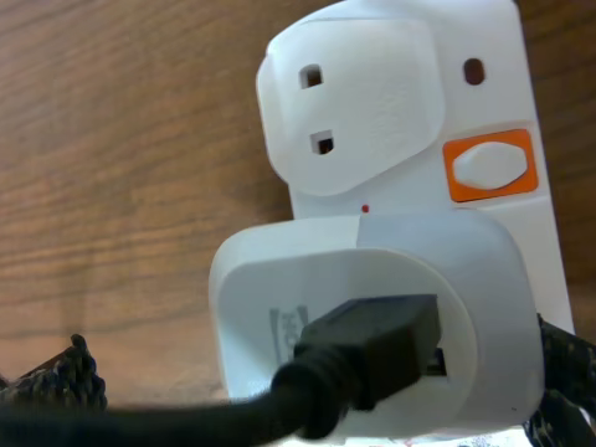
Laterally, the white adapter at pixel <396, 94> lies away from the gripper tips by 3 centimetres to the right.
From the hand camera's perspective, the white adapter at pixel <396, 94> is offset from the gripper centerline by 6 centimetres up.
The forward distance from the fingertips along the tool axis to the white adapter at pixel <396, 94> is 3 centimetres.
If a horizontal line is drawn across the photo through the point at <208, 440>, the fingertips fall above it.
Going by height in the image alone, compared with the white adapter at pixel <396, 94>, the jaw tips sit lower.
